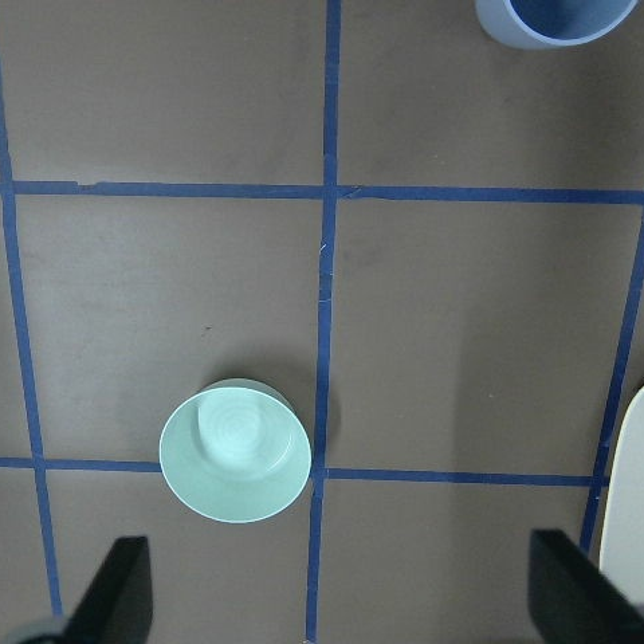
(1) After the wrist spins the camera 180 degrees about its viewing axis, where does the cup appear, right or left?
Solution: Left
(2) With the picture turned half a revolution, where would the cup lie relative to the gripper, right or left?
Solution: Left
